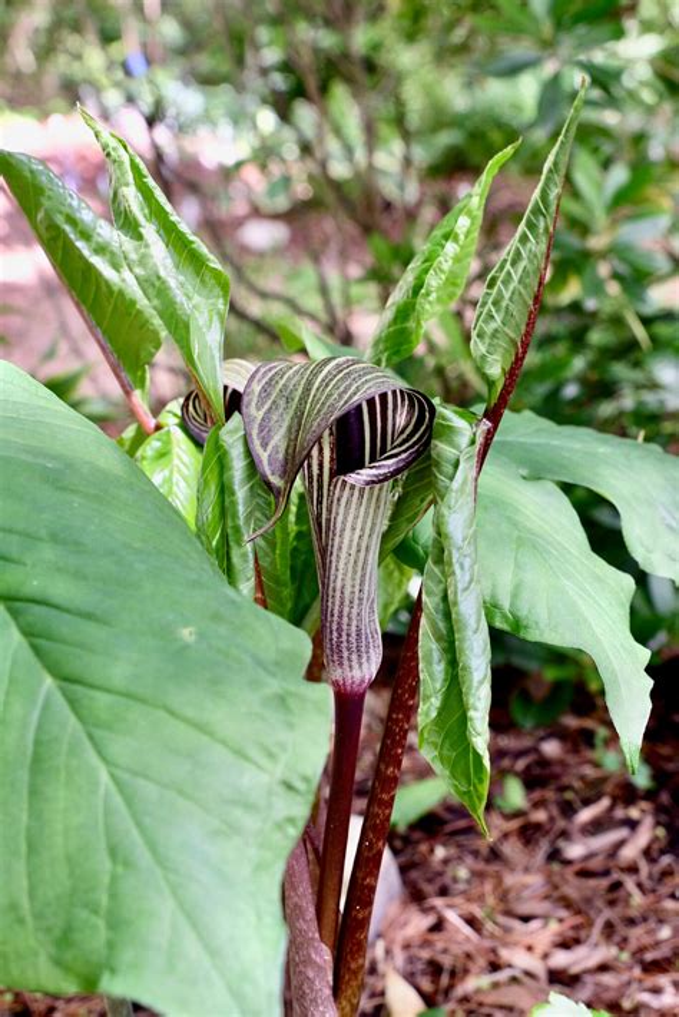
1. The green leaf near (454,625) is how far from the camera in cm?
I'd say 41.7 cm.
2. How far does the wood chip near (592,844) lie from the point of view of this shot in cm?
79.1 cm, roughly.
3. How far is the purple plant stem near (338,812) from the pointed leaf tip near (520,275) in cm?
Roughly 18.7 cm.
